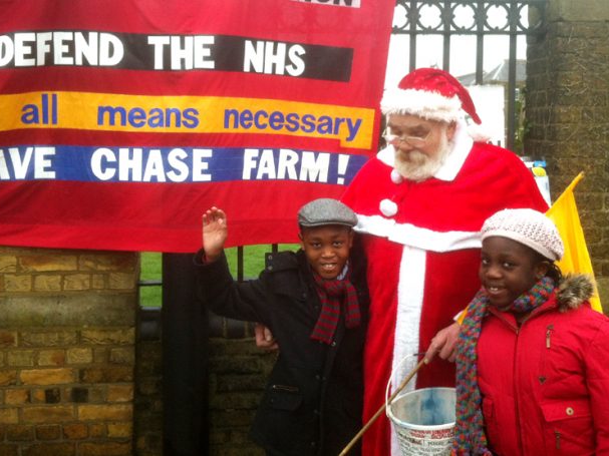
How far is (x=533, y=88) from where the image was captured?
5.38 m

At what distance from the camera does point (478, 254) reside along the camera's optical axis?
358 cm

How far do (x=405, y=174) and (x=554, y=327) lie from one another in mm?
1030

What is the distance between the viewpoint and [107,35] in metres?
4.27

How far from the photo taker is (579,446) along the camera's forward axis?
277 cm

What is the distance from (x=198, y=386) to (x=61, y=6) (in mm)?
1977

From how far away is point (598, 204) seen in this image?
17.3 ft

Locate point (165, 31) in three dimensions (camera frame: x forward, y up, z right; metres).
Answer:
(4.31, 0.93, -0.66)

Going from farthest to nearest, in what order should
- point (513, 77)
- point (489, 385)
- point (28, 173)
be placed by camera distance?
1. point (513, 77)
2. point (28, 173)
3. point (489, 385)

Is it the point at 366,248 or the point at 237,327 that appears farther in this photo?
the point at 237,327

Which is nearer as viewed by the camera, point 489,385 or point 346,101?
point 489,385

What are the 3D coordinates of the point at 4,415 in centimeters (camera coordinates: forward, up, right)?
(454, -93, -149)

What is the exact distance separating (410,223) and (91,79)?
1.71 metres

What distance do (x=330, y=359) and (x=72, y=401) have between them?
172cm

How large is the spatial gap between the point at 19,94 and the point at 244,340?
5.77ft

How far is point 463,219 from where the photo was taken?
140 inches

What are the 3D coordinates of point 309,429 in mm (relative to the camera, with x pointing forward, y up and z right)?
(3471, -765, 19)

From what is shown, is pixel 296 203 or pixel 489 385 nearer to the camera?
pixel 489 385

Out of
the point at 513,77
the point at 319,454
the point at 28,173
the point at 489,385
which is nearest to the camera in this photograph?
the point at 489,385

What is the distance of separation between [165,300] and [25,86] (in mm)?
1227

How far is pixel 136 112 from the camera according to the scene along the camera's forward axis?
170 inches

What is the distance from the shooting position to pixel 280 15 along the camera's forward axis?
443cm

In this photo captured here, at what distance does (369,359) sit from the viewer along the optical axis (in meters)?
3.62
